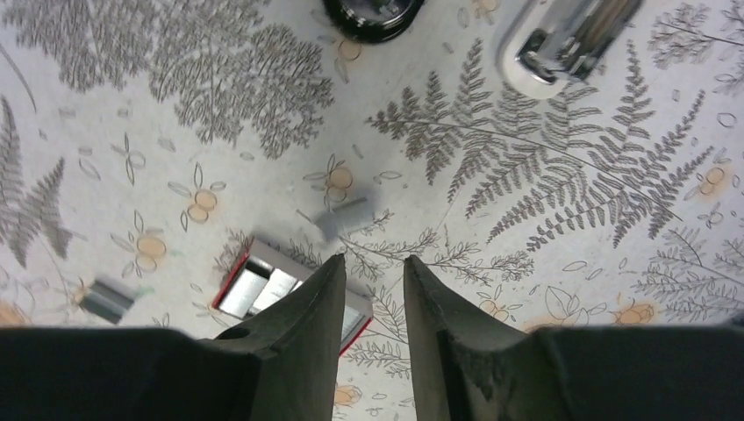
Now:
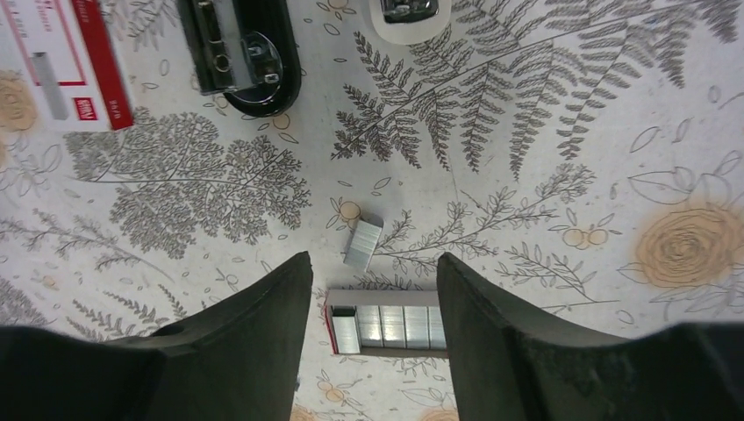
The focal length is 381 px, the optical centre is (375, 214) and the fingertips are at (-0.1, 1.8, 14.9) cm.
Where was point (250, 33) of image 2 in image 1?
out of view
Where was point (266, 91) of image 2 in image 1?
[372, 14]
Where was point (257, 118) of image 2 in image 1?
[329, 27]
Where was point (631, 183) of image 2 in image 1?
[546, 290]
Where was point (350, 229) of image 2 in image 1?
[326, 195]
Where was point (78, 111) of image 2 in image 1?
out of view
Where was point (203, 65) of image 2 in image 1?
out of view
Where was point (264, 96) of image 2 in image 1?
[366, 16]
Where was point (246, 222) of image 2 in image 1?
[216, 113]
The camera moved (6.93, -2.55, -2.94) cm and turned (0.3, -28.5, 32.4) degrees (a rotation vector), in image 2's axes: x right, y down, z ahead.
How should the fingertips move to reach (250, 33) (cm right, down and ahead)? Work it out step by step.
Match in image 1: out of view, so can't triangulate
Depth by eye ≈ 14.6 cm
Right of the camera = (x − centre x) × depth ÷ focal length = (250 − 375) × 14.6 ÷ 381 = -4.8 cm
Down from the camera = (y − centre y) × depth ÷ focal length = (33 − 214) × 14.6 ÷ 381 = -6.9 cm
Offset = (right, down, depth) − fingertips = (-4.8, -6.9, 14.6) − (-0.1, 1.8, 14.9) = (-4.7, -8.7, -0.3) cm
Between the fingers? no
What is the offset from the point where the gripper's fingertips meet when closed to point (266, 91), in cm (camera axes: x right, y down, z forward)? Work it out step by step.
Match in image 1: (372, 14)
Lens distortion: small
Without the rotation = (372, 14) rotated by (-0.3, 28.5, -32.4) degrees = (446, -13)
Shift in x = 446 − 266 = 180 px
Pixels from centre = 446 − 375 = 71 px
Depth = (focal length × move right − pixels from centre × move ahead) ÷ shift = (381 × 6.93 − 71 × (-2.94)) ÷ 180 = (2640.33 − (-208.74)) ÷ 180 = 2849.07 ÷ 180 = 15.8 cm
Right of the camera = (x − centre x) × depth ÷ focal length = (266 − 375) × 15.8 ÷ 381 = -4.5 cm
Down from the camera = (y − centre y) × depth ÷ focal length = (91 − 214) × 15.8 ÷ 381 = -5.1 cm
Offset = (right, down, depth) − fingertips = (-4.5, -5.1, 15.8) − (-0.1, 1.8, 14.9) = (-4.4, -6.9, 0.9) cm
Between the fingers? no
